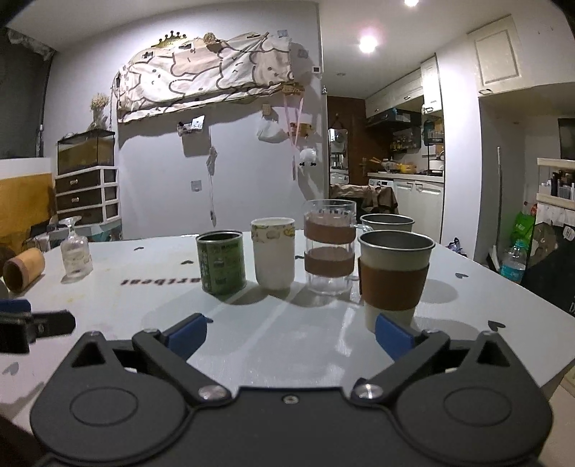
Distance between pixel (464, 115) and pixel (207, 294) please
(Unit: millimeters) The distance is about 1927 millimeters.
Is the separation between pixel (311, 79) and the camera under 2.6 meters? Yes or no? yes
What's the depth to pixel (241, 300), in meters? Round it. 0.36 meters.
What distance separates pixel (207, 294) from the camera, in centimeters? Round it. It's 38 centimeters away.
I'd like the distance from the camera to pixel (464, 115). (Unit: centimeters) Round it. 140 centimeters or so.
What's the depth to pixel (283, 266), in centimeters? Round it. The depth is 38 centimeters.
